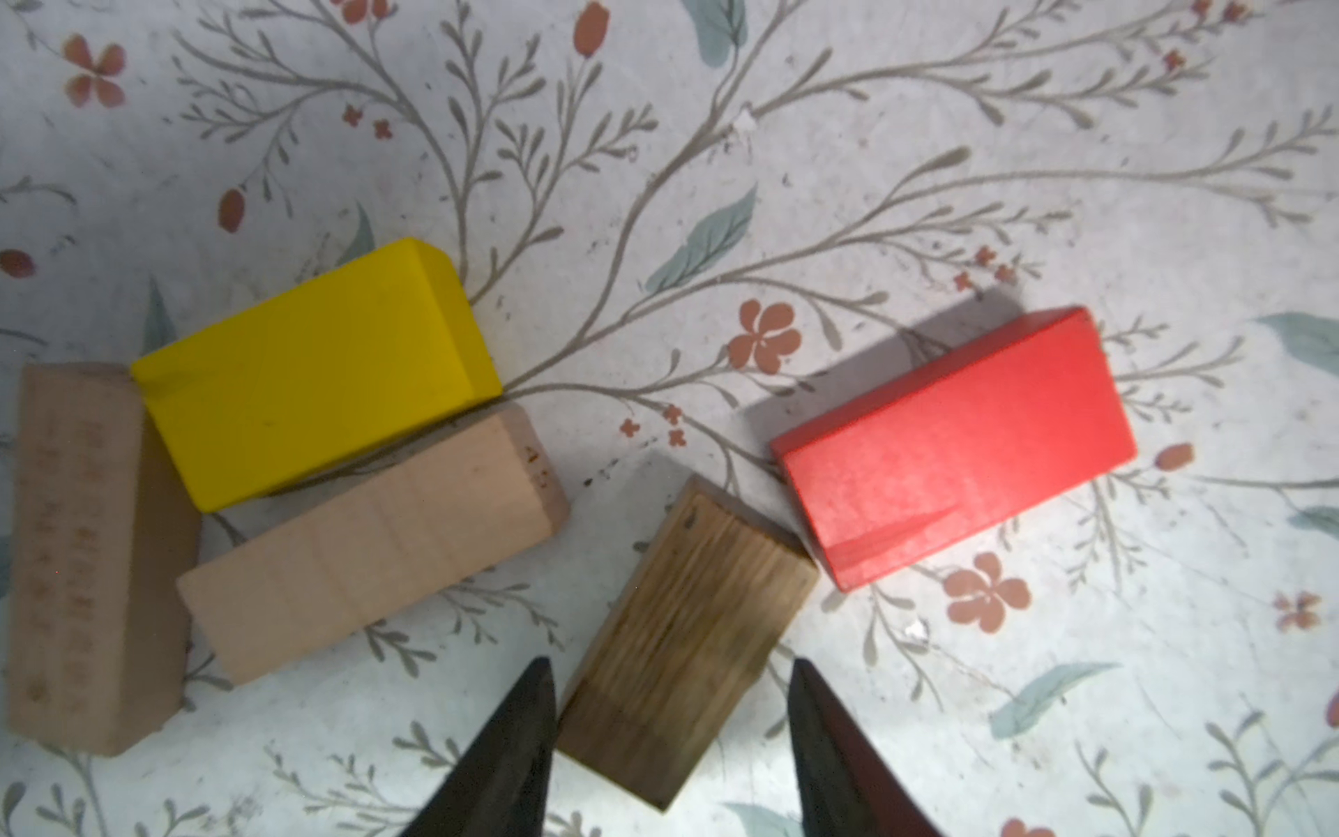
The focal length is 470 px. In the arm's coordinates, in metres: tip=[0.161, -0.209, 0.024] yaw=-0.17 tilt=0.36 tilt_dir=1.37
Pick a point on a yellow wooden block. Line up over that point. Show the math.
Yellow wooden block: pixel (356, 358)
Spot straight below the gripper: (668, 683)
Gap right in the image ≈ -0.057 m
Gap up in the image ≈ 0.061 m
Image right, in the arm's axes = (cos(yaw), sin(yaw)) = (cos(-0.17), sin(-0.17)) = (0.986, -0.169)
Image up, in the arm's axes = (-sin(yaw), cos(yaw)) = (0.169, 0.986)
Move = gap right × image right + gap up × image up = -0.057 × (0.986, -0.169) + 0.061 × (0.169, 0.986) = (-0.046, 0.070) m
Target = tip + move = (0.161, -0.209) + (-0.046, 0.070) = (0.115, -0.139) m
Distance to move = √((-0.046)² + 0.070²) = 0.084 m
Lined up before moving (within 0.02 m)? 0.084 ≥ 0.02, so no
